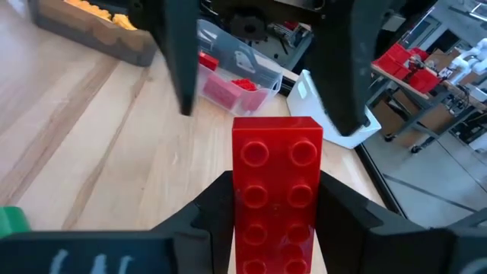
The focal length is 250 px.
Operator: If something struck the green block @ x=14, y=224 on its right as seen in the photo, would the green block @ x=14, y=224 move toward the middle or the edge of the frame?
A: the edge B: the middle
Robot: A
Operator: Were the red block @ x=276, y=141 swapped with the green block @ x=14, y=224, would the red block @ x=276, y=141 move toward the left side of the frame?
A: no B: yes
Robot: B
